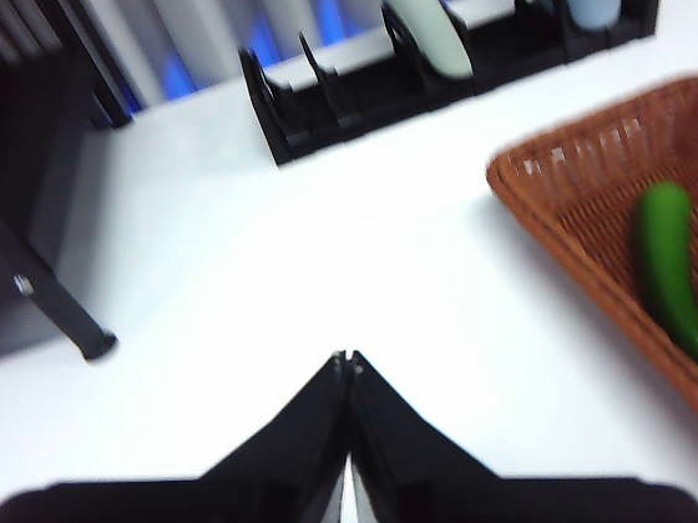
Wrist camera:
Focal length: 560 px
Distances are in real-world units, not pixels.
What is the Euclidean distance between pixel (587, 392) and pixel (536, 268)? approximately 0.102 meters
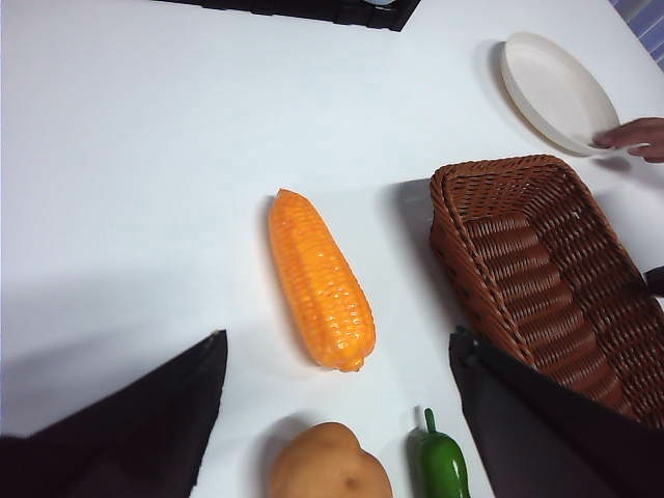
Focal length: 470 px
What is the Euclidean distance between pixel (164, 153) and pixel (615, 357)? approximately 0.417 meters
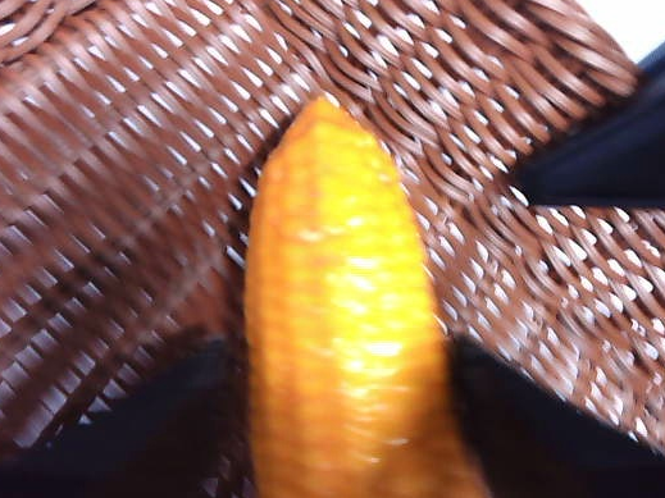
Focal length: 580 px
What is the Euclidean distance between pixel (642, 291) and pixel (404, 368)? approximately 0.105 meters
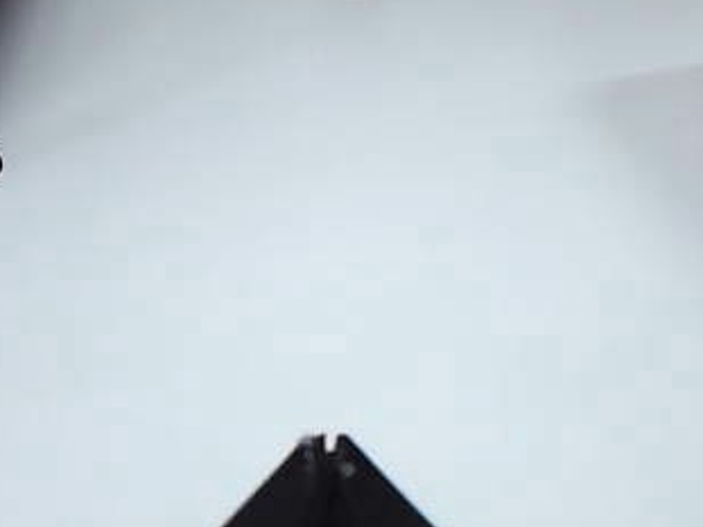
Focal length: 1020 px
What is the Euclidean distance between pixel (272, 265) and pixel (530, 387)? approximately 0.099 meters
